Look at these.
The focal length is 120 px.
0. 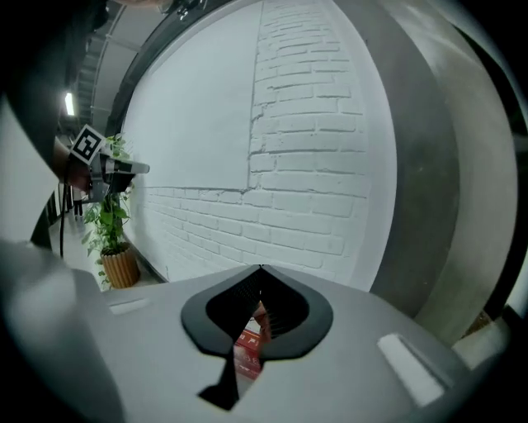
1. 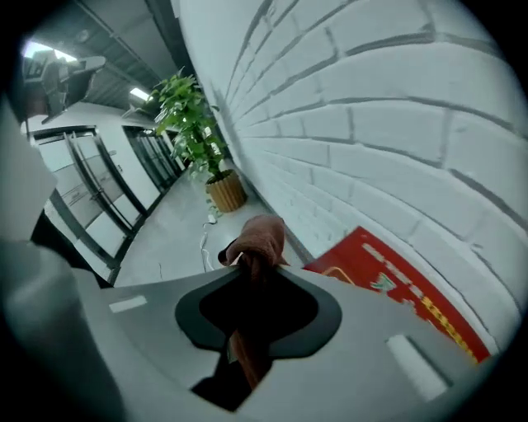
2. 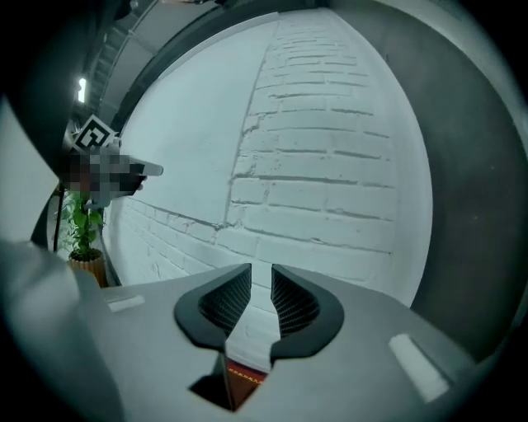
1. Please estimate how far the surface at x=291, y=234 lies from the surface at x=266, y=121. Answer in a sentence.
I get 285 millimetres.
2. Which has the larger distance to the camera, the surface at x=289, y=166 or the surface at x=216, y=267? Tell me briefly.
the surface at x=216, y=267
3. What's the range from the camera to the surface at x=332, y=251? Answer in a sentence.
Its depth is about 218 millimetres.
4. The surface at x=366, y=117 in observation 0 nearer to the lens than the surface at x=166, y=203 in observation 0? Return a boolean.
True
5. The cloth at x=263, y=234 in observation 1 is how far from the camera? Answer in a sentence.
It's about 105 millimetres away.
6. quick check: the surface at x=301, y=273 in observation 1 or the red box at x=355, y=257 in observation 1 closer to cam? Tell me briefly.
Going with the surface at x=301, y=273 in observation 1.
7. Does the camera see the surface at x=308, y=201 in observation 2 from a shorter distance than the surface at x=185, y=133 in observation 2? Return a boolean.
True
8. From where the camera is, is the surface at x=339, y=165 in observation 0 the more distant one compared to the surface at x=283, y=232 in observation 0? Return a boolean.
False
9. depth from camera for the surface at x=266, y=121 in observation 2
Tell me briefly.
Depth: 284 millimetres.
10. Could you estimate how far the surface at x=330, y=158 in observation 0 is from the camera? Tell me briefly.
Around 320 millimetres.
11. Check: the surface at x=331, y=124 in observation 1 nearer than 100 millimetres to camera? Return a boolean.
False
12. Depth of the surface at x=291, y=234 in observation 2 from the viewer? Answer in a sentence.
It's roughly 247 millimetres from the lens.
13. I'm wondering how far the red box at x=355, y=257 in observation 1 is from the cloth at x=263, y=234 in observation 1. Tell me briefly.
Somewhere around 113 millimetres.
